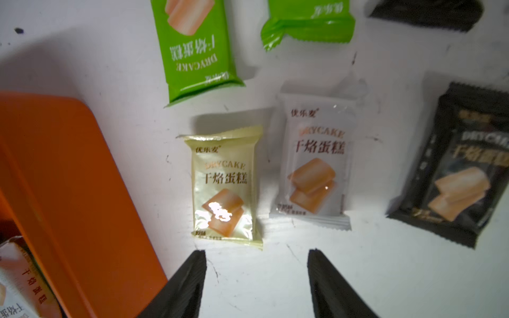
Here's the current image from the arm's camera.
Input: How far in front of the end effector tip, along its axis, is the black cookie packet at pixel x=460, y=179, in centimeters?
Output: 2.5cm
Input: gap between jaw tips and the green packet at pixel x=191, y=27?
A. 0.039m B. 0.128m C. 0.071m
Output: B. 0.128m
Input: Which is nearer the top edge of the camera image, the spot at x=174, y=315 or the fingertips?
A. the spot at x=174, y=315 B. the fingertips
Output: B. the fingertips
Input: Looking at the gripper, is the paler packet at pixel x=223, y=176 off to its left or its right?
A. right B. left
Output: B. left
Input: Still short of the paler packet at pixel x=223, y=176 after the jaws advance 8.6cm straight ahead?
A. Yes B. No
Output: B. No
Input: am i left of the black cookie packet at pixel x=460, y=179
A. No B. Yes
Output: B. Yes
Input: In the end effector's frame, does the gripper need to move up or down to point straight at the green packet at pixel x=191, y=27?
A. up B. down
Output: A. up
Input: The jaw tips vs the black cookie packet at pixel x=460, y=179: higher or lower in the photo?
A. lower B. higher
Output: A. lower
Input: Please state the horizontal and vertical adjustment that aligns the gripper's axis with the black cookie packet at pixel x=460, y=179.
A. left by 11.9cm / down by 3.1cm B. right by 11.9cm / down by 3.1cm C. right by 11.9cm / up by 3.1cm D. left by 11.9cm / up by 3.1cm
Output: C. right by 11.9cm / up by 3.1cm
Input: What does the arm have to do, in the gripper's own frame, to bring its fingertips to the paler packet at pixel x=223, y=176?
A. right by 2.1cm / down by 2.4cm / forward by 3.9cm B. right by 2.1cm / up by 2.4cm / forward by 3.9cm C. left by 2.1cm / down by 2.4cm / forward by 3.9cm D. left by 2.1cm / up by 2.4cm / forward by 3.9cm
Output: D. left by 2.1cm / up by 2.4cm / forward by 3.9cm
